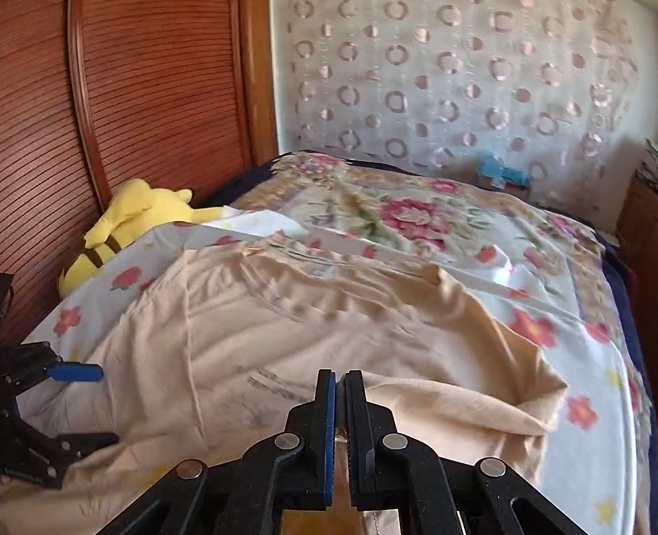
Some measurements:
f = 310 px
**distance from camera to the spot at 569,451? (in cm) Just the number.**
15.6

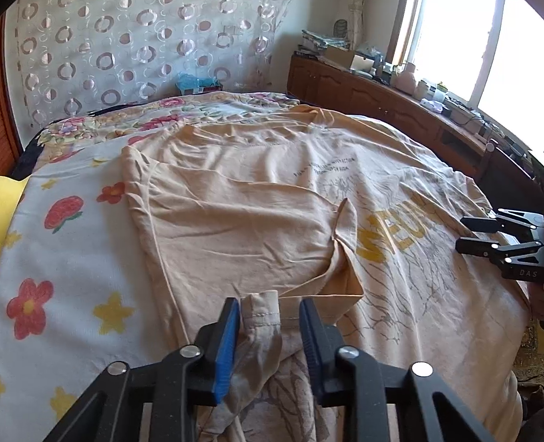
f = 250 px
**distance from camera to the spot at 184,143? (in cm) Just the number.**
28.1

